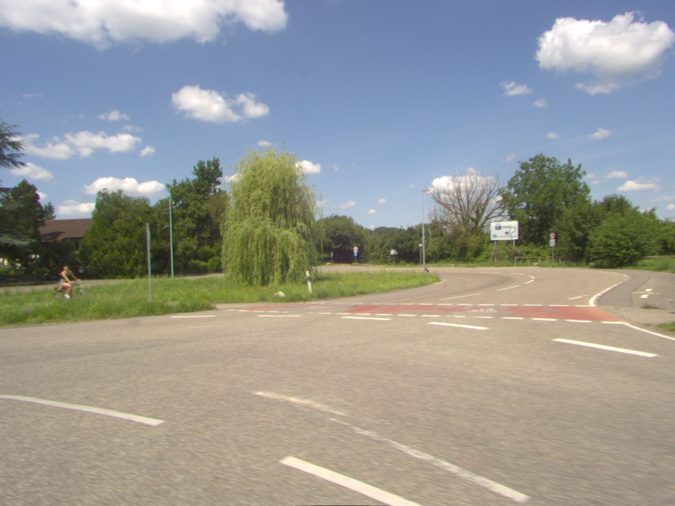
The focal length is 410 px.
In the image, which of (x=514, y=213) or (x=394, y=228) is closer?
(x=514, y=213)

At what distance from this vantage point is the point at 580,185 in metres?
59.2

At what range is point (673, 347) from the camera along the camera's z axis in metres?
6.80

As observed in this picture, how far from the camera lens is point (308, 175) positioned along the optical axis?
101 feet

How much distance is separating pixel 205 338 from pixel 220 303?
30.8 ft

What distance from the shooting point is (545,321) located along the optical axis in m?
9.56

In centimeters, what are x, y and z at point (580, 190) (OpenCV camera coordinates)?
(3390, -839, 5763)

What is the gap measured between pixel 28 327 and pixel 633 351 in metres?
14.7

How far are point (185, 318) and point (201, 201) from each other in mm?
48488

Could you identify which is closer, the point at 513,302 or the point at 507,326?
the point at 507,326

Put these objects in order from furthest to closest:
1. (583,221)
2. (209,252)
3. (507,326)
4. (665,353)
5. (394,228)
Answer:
1. (394,228)
2. (209,252)
3. (583,221)
4. (507,326)
5. (665,353)

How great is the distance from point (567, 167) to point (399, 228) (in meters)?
27.8

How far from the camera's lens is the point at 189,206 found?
58.7 m

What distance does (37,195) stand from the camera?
45222mm

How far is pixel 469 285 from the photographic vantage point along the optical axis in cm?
2434

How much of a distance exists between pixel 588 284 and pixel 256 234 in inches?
724

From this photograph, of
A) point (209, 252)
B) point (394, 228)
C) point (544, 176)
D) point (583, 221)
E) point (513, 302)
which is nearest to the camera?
point (513, 302)

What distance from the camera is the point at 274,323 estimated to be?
11.0 meters

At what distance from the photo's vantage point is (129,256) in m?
42.3

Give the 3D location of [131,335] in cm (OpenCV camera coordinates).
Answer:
(-478, 184, 965)

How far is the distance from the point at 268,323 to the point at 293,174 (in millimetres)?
18727

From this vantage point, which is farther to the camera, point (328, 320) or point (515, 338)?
point (328, 320)

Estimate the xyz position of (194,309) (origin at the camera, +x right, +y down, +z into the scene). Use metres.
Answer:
(-5.15, 1.96, 14.96)
